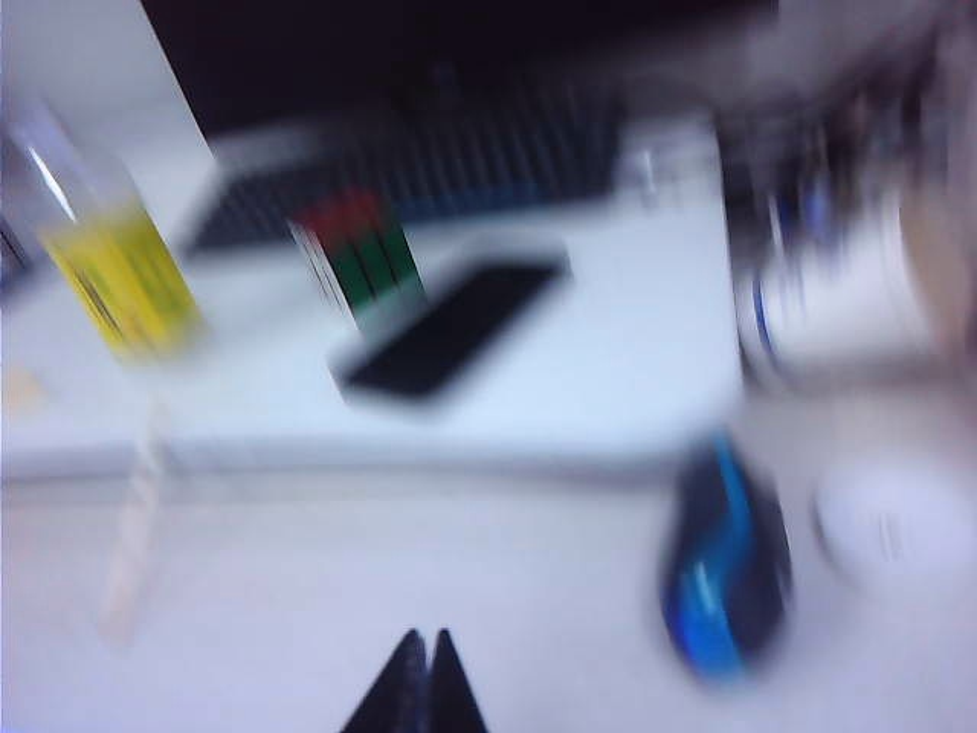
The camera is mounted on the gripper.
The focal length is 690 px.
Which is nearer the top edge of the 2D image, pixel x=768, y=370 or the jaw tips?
Pixel x=768, y=370 is closer to the top edge than the jaw tips.

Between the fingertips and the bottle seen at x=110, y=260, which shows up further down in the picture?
In the picture, the fingertips appear further down.

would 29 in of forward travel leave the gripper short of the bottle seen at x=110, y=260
no

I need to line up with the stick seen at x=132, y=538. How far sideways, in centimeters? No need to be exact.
Looks like 23 cm to the left.

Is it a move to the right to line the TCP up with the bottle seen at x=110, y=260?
no

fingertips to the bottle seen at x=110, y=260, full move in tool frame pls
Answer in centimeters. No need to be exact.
The gripper should go 24 cm to the left, 9 cm down and 34 cm forward.

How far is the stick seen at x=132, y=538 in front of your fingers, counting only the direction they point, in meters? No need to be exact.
0.26 m or so.

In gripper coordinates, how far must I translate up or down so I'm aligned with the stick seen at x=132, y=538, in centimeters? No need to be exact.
For the arm to point straight at the stick seen at x=132, y=538, its up/down shift in the end effector's frame is 25 cm down.

